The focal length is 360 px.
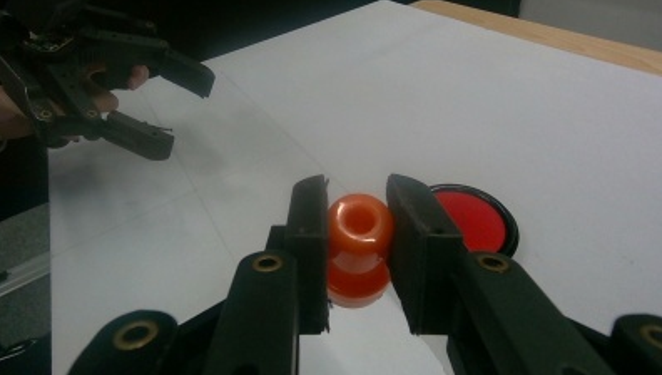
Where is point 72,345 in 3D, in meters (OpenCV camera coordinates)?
(-0.144, 0.088, 0.199)

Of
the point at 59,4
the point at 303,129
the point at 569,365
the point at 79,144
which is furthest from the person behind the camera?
the point at 79,144

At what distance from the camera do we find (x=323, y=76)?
400mm

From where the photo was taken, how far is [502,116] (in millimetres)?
308

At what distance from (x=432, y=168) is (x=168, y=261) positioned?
0.195 metres

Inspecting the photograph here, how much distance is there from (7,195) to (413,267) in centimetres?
133.4

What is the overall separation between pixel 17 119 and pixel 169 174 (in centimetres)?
10.6

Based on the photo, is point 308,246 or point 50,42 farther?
point 50,42

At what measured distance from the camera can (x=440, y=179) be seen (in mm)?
261

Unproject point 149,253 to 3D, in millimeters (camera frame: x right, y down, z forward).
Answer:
(-122, 45, 242)

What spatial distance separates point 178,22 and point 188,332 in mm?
548

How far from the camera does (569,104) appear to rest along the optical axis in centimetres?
30.9

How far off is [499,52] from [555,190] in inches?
8.43

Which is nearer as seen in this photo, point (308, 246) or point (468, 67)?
point (308, 246)

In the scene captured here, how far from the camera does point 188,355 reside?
6.0 centimetres

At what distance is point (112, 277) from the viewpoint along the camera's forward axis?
23.1 centimetres

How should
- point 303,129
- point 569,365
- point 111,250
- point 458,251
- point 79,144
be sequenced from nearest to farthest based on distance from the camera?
point 569,365, point 458,251, point 111,250, point 303,129, point 79,144

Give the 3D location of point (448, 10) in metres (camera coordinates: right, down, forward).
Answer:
(0.176, -0.264, 0.542)

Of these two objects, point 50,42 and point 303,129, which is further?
point 303,129

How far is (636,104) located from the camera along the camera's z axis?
298 mm

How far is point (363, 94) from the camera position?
362 millimetres

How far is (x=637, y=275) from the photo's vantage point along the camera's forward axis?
19.1 cm

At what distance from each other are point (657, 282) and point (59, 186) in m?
0.421
